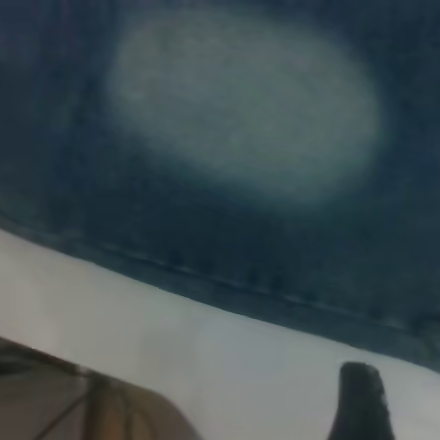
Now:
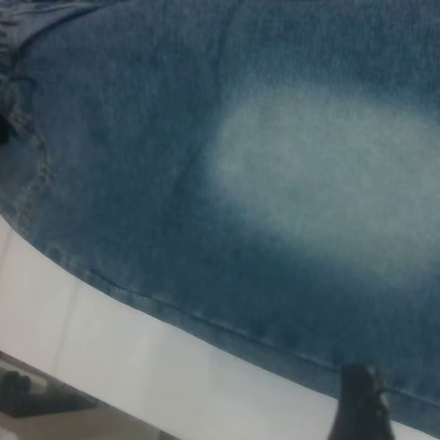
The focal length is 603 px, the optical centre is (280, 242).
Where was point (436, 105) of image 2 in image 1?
[336, 25]
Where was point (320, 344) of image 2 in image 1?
[235, 267]
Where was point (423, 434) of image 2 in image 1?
[335, 342]
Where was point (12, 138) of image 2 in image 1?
out of view
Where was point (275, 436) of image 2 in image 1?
[196, 358]
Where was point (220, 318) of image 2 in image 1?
[134, 250]
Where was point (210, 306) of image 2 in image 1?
[122, 239]
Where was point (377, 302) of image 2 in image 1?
[288, 223]
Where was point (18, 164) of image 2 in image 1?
out of view
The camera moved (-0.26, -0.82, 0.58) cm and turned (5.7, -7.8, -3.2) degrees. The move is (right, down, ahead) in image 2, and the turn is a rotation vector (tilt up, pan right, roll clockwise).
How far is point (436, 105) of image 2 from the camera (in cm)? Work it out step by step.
Same point in image 1: (336, 25)
Lens distortion: small
Without the rotation = (336, 25) rotated by (-5.7, 7.8, 3.2) degrees = (428, 92)
Parallax in y = 92 - 105 = -13 px
Pixels from centre = 92 - 242 = -150 px
Depth = (focal length × move down - pixels from centre × move ahead) / parallax = (603 × (-0.82) - (-150) × 0.58) / (-13) = (-494.46 - (-87)) / (-13) = -407.46 / (-13) = 31.3 cm
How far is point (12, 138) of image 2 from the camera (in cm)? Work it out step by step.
Same point in image 1: out of view, so can't triangulate
Depth ≈ 48.8 cm
